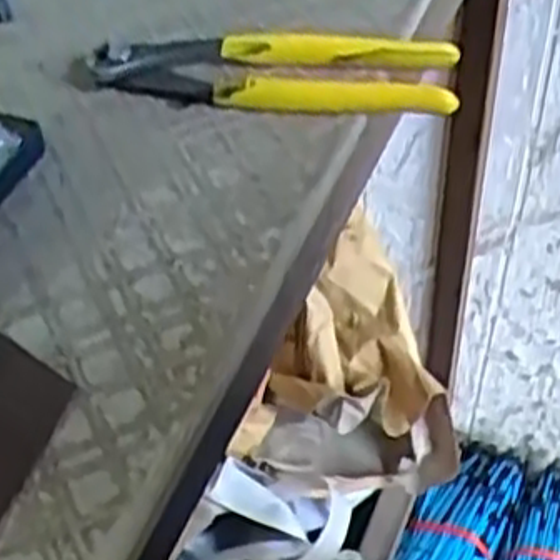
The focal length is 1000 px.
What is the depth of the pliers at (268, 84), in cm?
44.8
